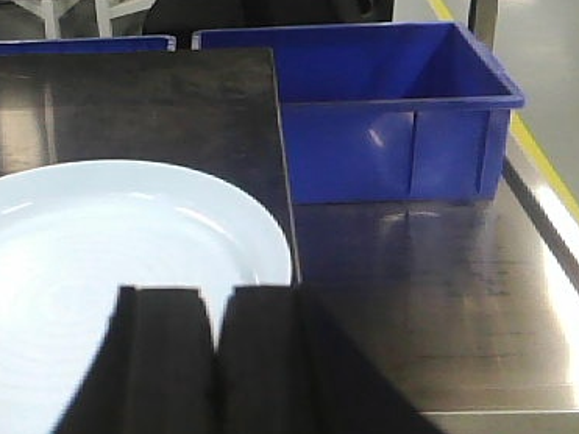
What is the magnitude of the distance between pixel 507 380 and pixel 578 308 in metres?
0.17

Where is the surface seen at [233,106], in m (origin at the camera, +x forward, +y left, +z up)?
(0.514, 0.037, 0.074)

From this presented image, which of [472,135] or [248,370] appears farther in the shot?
[472,135]

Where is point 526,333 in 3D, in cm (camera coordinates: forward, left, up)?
(93.0, -26.4, -12.8)

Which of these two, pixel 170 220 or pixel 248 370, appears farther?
pixel 170 220

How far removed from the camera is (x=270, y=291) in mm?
113

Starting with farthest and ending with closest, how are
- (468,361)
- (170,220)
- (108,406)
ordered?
(468,361)
(170,220)
(108,406)

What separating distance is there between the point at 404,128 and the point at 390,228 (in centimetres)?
12.9

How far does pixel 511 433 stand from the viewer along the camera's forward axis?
2.843 ft

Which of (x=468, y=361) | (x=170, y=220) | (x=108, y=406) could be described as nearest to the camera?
(x=108, y=406)

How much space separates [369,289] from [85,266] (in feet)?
2.11

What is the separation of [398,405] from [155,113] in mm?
439

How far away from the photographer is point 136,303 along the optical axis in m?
0.11

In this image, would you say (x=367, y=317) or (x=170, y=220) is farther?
(x=367, y=317)

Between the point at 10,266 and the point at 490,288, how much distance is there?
0.73m

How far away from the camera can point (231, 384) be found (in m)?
0.10

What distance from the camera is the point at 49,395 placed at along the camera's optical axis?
0.977 feet

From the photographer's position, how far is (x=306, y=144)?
0.99 metres

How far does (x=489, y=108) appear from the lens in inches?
39.92

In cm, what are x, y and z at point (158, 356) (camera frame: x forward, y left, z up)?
(9.9, 1.6, -1.7)

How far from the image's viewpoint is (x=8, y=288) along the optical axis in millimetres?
347

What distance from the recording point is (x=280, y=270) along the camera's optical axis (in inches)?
12.89

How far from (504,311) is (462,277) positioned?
60mm
